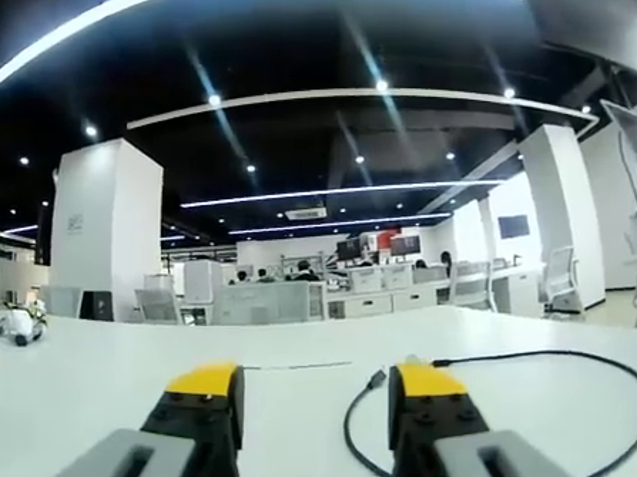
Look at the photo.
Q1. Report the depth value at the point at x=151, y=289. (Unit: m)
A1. 2.39 m

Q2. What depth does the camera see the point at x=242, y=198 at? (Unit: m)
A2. 5.15 m

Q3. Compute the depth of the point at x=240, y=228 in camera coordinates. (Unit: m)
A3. 5.31 m

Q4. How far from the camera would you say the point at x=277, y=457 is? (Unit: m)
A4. 0.21 m

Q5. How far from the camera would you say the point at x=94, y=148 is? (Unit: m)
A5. 2.61 m

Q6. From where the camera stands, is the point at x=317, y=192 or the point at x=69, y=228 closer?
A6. the point at x=69, y=228

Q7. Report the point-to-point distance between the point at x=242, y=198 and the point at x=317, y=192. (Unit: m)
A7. 1.32 m

